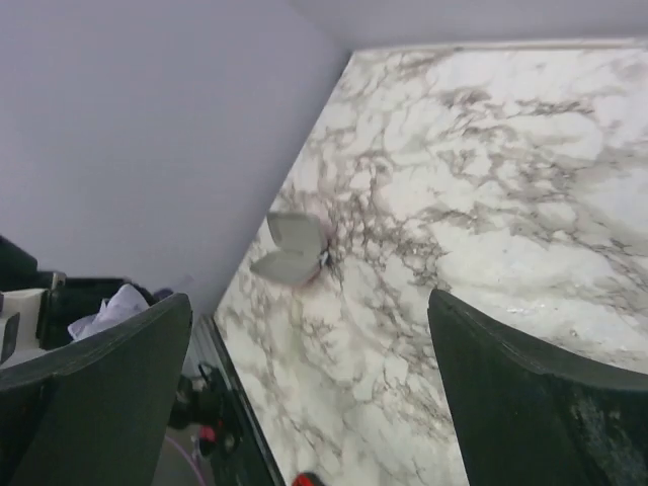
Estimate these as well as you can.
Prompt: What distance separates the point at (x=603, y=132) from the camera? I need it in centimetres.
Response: about 41 centimetres

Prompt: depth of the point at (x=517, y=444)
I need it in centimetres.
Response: about 8 centimetres

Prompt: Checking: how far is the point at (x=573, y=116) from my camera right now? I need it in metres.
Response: about 0.44 metres

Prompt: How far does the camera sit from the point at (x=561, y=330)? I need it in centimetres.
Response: about 38 centimetres

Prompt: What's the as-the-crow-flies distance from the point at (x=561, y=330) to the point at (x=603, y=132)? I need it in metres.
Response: about 0.21 metres

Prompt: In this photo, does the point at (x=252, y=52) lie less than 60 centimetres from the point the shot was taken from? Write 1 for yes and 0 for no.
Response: 0

